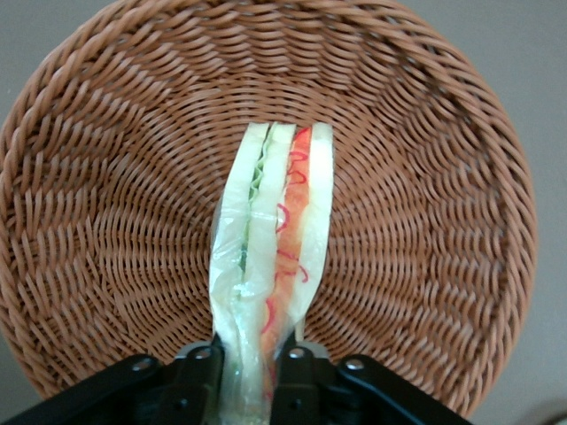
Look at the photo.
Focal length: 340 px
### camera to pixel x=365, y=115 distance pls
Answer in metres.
0.210 metres.

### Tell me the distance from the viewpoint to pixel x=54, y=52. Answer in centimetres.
16.4 centimetres.

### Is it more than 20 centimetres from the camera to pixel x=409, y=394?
No.

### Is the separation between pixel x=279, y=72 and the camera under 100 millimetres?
No.

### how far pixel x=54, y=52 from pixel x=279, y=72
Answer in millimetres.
115 millimetres.

